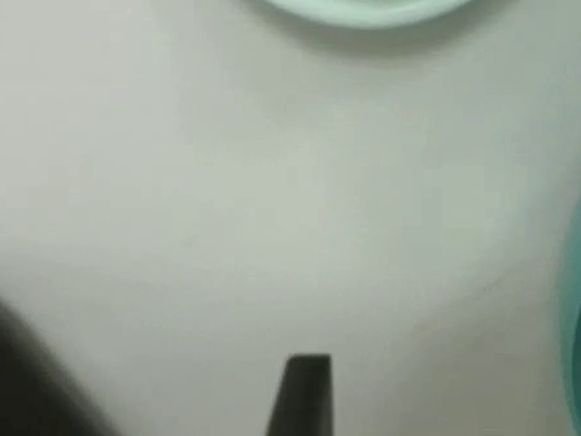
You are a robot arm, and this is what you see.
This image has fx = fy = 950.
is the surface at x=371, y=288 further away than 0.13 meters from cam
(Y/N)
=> Y
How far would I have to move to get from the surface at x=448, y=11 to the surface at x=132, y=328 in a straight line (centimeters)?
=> Around 14.4 centimeters.
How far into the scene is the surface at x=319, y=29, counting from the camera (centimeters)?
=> 26.8 centimeters.
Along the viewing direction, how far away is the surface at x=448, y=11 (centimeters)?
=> About 26.5 centimeters from the camera.
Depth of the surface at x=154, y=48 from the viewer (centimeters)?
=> It's roughly 27.3 centimeters from the lens.
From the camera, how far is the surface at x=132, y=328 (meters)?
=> Estimated at 0.318 meters.
